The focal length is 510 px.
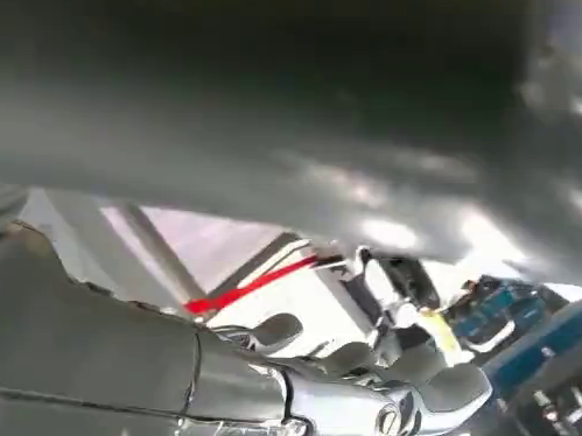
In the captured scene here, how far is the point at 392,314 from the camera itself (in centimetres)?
189.3

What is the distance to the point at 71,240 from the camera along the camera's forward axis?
1.378 m

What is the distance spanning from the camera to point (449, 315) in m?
1.996

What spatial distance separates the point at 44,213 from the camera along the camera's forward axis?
1.400m

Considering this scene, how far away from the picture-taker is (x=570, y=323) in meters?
3.448

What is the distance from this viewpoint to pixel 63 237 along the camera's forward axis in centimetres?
138.4

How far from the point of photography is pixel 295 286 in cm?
576.5

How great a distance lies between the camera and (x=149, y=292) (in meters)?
1.409
